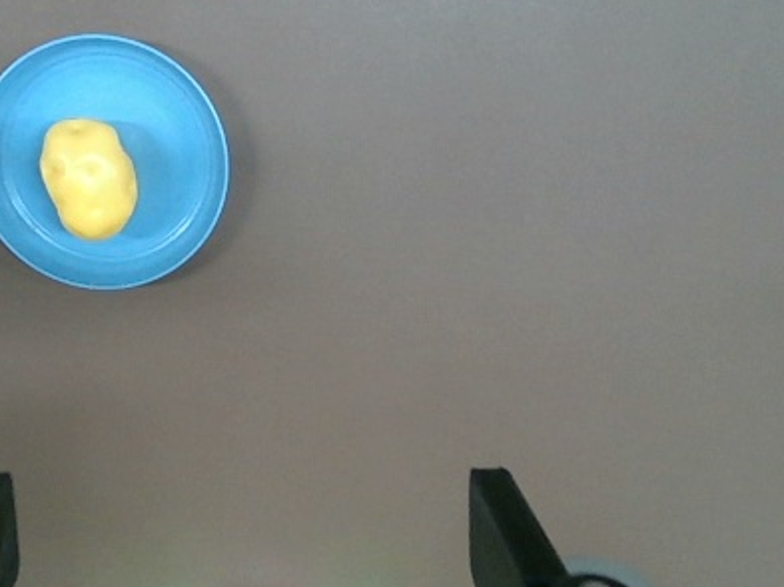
<question>How far left/right, up/down and in/out from the fingertips is the potato?</question>
<answer>13.4 cm to the left; 3.4 cm up; 39.9 cm forward</answer>
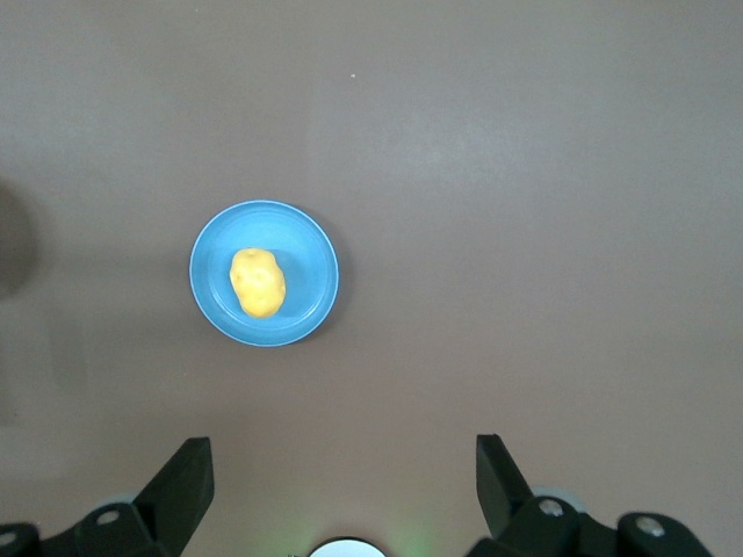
<question>How far left/right, up/down and in/out from the fingertips is the potato?</question>
<answer>13.2 cm to the left; 1.1 cm up; 40.2 cm forward</answer>
